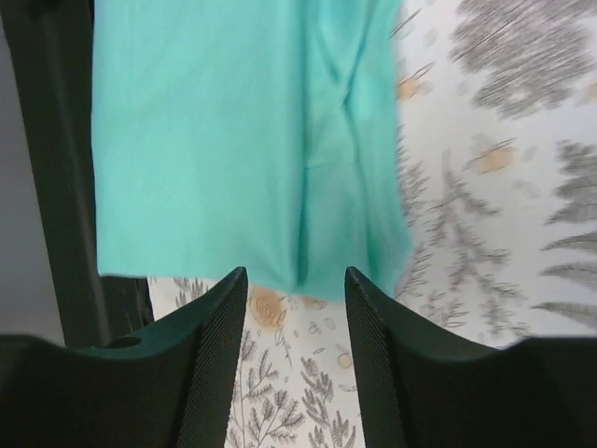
**Question:** Distance of the surface at (366, 163) from the lens?
**Answer:** 8.5 inches.

**Question:** I need to know if the surface at (76, 422) is closer than 0.7 inches to the camera. (yes/no)
**Answer:** No.

**Question:** Is the surface at (551, 152) in front of the surface at (217, 91), as seen from the camera? (yes/no)
**Answer:** Yes.

**Question:** If I drew a straight line from the surface at (160, 63) to the surface at (236, 119), how long would it be?
**Answer:** 2.6 inches.

**Question:** From where this photo was taken, how far away is the surface at (160, 63)?
**Answer:** 9.1 inches.

